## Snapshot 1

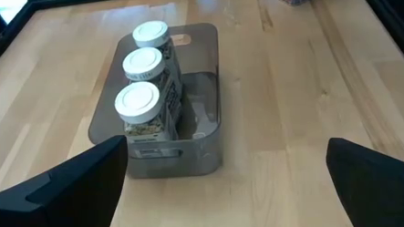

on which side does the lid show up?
Left.
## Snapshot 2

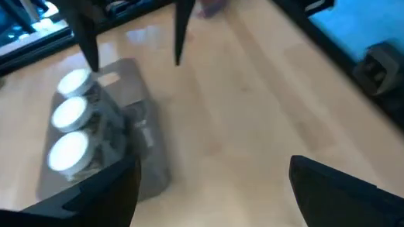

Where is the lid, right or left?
Left.
